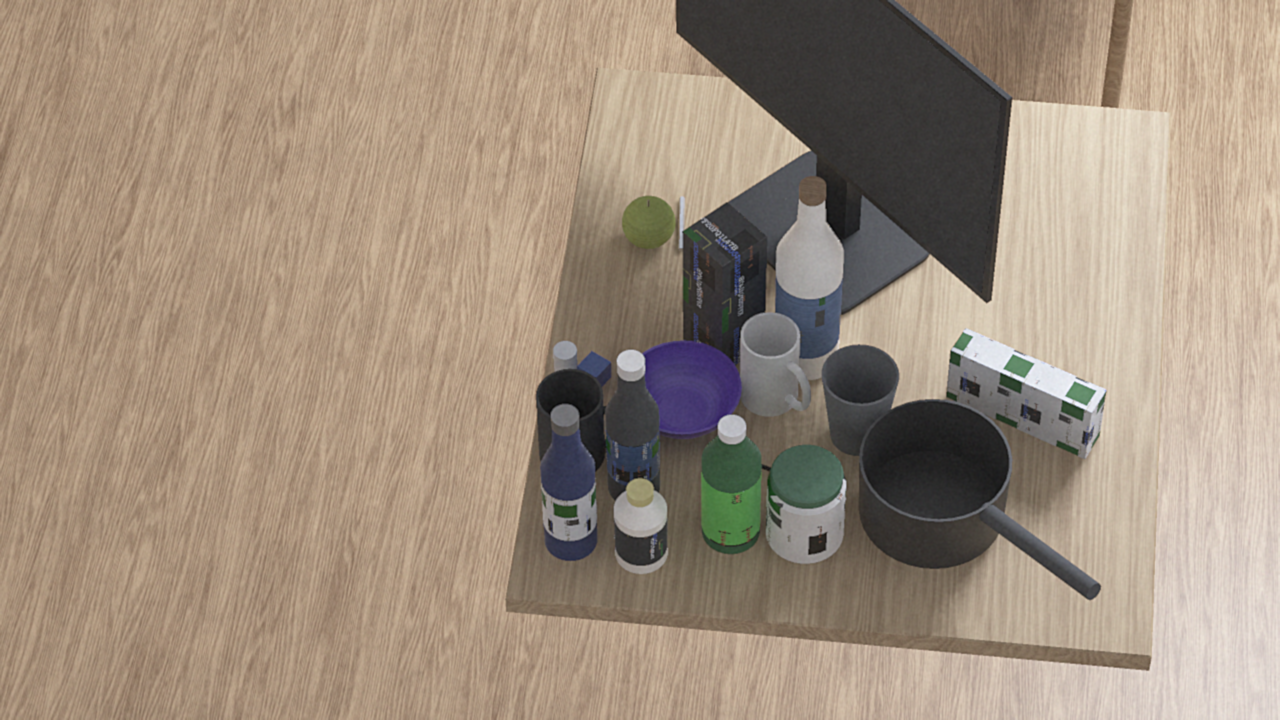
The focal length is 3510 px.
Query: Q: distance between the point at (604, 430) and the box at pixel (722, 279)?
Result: 0.7 ft
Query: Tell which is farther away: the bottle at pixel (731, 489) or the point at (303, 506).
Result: the point at (303, 506)
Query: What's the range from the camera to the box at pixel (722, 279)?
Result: 13.0 ft
